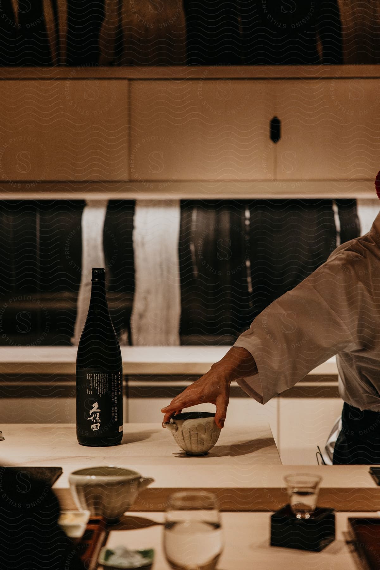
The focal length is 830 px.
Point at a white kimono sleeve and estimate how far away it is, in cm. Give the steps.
Position in the image: (297, 333)
Edges: (247, 393), (345, 275)
Span in pixels = √((345 - 247)² + (393 - 275)²) = 153 px
Actual span ≈ 32.1 cm
Depth = focal length × actual span / span in pixels = 830 × 32.1 / 153 = 174.1 cm
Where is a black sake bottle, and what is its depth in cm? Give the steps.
Position in the image: (98, 374)
Edges: (98, 268), (98, 446)
Span in pixels = 446 - 268 = 178 px
Actual span ≈ 39.9 cm
Depth = focal length × actual span / span in pixels = 830 × 39.9 / 178 = 186.1 cm
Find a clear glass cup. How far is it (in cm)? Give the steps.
Position in the image: (303, 493)
Edges: (302, 473), (303, 518)
Span in pixels = √((303 - 302)² + (518 - 473)²) = 45 px
Actual span ≈ 7.8 cm
Depth = focal length × actual span / span in pixels = 830 × 7.8 / 45 = 143.9 cm
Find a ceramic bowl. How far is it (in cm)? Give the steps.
Position in the image: (106, 490)
Edges: (71, 491), (154, 480)
Span in pixels = √((154 - 71)² + (491 - 480)²) = 84 px
Actual span ≈ 14.3 cm
Depth = focal length × actual span / span in pixels = 830 × 14.3 / 84 = 141.3 cm
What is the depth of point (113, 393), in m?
1.861
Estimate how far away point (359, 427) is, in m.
2.051
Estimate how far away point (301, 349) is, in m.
1.734
